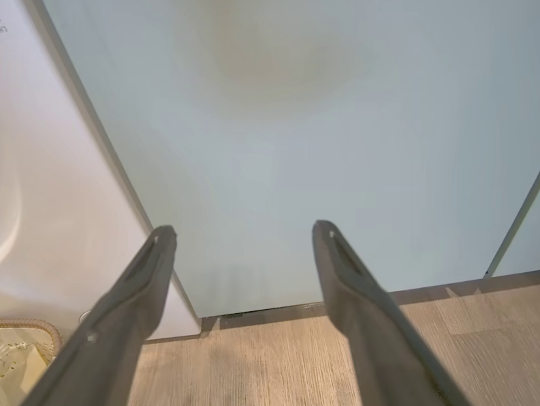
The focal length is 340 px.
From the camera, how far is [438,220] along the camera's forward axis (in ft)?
1.297

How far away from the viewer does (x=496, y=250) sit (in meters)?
0.452

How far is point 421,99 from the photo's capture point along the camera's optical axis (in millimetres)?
281

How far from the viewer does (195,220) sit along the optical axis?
13.54 inches

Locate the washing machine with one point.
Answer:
(14,149)

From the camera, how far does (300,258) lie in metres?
0.412

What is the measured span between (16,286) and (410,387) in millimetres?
475

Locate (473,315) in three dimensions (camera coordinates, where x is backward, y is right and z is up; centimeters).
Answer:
(-54.6, 32.3, -17.9)

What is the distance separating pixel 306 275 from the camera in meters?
0.439

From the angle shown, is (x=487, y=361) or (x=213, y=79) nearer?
(x=213, y=79)

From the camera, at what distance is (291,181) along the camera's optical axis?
32.5 centimetres

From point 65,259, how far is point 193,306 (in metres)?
0.178

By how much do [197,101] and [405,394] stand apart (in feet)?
0.776

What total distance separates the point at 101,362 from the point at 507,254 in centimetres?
53.8

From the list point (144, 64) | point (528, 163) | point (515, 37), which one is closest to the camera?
point (144, 64)

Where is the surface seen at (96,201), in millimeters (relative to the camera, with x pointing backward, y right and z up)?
(-311, -169, 1)

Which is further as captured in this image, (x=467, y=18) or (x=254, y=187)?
(x=254, y=187)

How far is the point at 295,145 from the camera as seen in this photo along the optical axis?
0.295 metres
